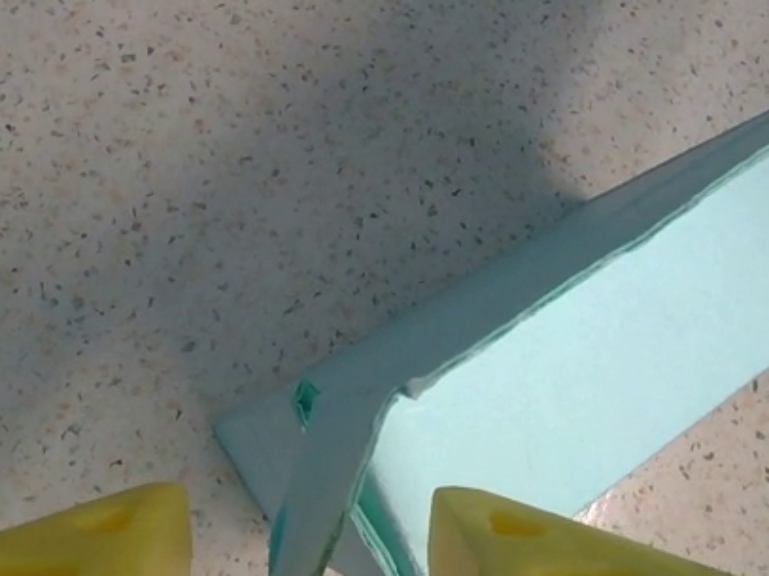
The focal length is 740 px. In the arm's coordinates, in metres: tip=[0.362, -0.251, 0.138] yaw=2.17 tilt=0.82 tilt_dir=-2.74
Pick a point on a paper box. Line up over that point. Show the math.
Paper box: pixel (546, 376)
Spot straight below the gripper: (220, 512)
Offset right in the image ≈ 0.047 m
Offset up in the image ≈ 0.024 m
Image right, in the arm's axes = (cos(yaw), sin(yaw)) = (cos(2.17), sin(2.17)) = (-0.564, 0.826)
Image up, in the arm's axes = (-sin(yaw), cos(yaw)) = (-0.826, -0.564)
Move = offset right · image right + offset up · image up = 0.047 · (-0.564, 0.826) + 0.024 · (-0.826, -0.564) = (-0.046, 0.025) m
Target = tip + move = (0.362, -0.251) + (-0.046, 0.025) = (0.316, -0.226) m
Length of the move = √((-0.046)² + 0.025²) = 0.052 m
Already lined up (within 0.02 m)? 0.052 ≥ 0.02, so no
